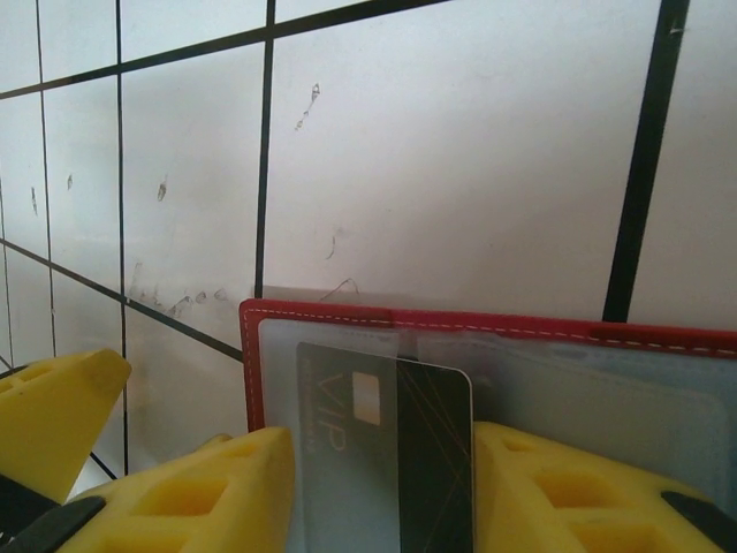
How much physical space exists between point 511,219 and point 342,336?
53 mm

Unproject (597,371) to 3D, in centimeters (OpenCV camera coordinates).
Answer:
(4.1, 1.6, 8.2)

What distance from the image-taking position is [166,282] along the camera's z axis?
0.182m

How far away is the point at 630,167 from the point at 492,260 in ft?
0.097

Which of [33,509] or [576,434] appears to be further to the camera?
[33,509]

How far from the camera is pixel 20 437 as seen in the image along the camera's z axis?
169 millimetres

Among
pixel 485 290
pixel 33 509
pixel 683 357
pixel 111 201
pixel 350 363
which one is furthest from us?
pixel 111 201

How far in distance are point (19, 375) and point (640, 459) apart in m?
0.211

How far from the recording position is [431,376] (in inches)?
3.92

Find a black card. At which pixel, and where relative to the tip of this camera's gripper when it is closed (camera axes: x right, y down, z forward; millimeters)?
(437,442), offset (13, 1, 6)

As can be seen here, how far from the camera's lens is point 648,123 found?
0.074m

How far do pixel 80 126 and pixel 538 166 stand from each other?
0.229 meters

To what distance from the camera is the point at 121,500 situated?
64 millimetres

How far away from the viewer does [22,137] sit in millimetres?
283

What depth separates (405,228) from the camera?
0.348 ft

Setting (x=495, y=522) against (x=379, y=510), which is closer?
(x=495, y=522)

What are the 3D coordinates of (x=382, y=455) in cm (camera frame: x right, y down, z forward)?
(0.4, 4.2, 10.9)

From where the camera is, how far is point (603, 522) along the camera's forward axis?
5.7 cm
